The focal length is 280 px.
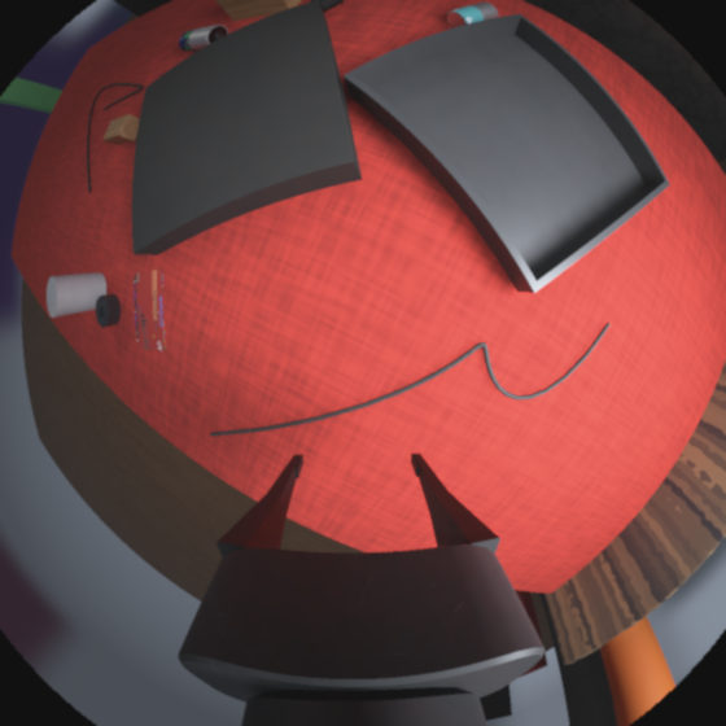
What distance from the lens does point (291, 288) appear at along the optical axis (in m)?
0.207

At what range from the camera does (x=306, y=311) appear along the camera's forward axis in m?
0.210

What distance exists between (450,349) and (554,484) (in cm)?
18.2

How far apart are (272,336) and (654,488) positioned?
19.47 inches

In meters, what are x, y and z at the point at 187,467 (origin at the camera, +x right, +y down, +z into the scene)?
(-1.163, 0.691, 1.512)

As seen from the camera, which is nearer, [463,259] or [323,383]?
[463,259]

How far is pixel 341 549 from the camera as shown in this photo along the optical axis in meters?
1.471

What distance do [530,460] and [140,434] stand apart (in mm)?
2255

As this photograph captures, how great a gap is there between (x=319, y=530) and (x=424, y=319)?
248mm

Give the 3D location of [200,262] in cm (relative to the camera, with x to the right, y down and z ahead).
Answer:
(-14.7, -9.1, 21.3)

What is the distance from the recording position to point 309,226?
193 mm

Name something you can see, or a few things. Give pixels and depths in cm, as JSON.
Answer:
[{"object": "cylinder", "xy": [74, 293], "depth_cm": 19.2}, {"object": "gear", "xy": [109, 311], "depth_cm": 22.5}, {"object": "box", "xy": [241, 128], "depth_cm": 14.5}, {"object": "card", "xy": [149, 310], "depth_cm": 23.4}, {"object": "tray", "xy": [515, 140], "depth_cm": 14.6}]

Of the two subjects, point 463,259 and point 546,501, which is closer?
point 463,259

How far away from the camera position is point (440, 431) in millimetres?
218

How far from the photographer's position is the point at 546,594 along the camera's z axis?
269mm

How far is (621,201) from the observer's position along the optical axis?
138 mm

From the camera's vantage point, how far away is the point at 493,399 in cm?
20.5
